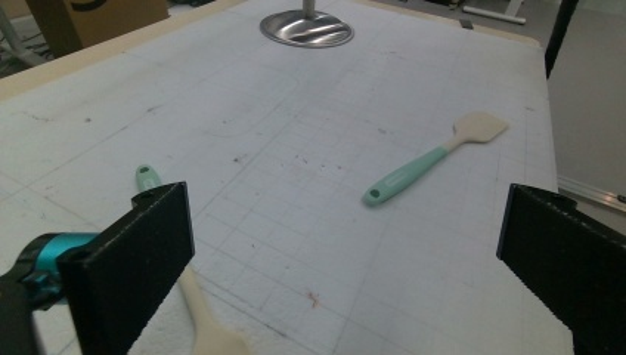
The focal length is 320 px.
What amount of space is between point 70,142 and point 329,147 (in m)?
0.229

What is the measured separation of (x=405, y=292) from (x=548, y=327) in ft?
0.283

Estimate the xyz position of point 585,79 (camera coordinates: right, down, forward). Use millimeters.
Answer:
(1646, -594, 1924)

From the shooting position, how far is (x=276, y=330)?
0.587ft

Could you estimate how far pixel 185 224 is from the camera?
0.304ft

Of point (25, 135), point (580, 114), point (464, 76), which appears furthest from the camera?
point (580, 114)

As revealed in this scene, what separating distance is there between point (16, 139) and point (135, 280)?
305 mm

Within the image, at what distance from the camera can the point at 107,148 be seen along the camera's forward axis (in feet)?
0.902

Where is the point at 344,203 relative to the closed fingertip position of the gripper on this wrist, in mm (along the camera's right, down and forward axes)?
(15, 13, 137)

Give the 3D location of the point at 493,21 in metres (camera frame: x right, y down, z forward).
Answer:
(1.426, -1.231, 2.511)

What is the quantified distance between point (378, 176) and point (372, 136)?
5.7cm

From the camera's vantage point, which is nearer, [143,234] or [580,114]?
[143,234]

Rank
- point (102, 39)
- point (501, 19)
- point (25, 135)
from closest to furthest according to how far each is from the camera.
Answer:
point (25, 135) < point (102, 39) < point (501, 19)

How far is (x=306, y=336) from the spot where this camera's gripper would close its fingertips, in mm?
104

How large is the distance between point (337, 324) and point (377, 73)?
325 millimetres

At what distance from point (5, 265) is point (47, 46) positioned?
205.0 centimetres

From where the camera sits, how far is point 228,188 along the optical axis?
0.253 m

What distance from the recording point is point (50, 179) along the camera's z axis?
245 mm

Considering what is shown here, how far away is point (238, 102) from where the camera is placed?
0.341 metres

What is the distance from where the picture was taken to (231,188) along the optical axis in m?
0.253

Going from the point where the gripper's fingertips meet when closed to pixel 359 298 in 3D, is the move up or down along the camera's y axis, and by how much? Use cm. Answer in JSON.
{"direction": "down", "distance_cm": 6.6}

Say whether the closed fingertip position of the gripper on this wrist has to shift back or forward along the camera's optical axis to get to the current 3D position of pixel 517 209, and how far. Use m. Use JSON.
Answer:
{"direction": "back", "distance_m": 0.031}

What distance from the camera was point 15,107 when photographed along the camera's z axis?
0.308 metres

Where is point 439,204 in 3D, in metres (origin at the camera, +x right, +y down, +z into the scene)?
(0.101, 0.022, 0.256)

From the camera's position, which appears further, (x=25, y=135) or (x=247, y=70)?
(x=247, y=70)

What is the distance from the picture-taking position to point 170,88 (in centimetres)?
35.2

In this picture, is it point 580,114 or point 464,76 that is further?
point 580,114
